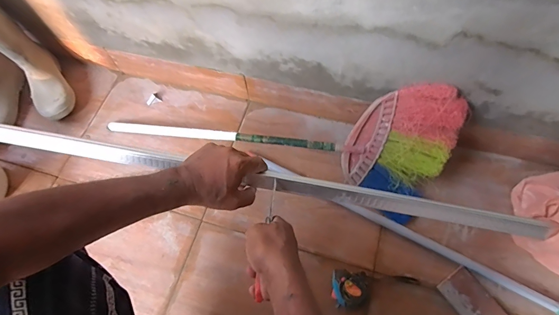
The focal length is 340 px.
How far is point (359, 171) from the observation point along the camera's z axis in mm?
776

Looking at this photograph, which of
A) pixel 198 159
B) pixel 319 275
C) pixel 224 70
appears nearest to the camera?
pixel 198 159

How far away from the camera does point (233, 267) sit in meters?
0.745

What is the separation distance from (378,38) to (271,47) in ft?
0.726

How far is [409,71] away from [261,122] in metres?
0.393

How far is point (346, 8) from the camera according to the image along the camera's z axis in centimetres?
57.3

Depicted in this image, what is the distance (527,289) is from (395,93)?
478 millimetres

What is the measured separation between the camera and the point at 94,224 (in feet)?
1.315

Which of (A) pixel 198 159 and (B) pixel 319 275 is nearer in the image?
(A) pixel 198 159

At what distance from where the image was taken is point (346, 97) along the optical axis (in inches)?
31.42

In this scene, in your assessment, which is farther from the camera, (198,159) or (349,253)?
(349,253)

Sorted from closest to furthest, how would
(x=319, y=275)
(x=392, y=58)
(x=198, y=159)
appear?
(x=198, y=159), (x=392, y=58), (x=319, y=275)

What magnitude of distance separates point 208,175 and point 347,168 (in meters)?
0.399

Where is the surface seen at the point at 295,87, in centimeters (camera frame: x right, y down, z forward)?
(3.7, -16.8, 82.0)

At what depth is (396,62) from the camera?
2.140ft

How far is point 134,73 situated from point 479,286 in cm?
99.4

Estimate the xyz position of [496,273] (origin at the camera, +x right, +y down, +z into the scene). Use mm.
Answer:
(451, 241, 709)

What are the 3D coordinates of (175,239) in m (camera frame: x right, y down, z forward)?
(-0.236, 0.186, 0.771)

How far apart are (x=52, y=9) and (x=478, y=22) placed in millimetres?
901

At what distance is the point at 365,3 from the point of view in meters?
0.556

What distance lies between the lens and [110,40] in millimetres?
873

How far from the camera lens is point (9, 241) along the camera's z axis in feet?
1.127

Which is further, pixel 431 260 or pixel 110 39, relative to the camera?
pixel 110 39
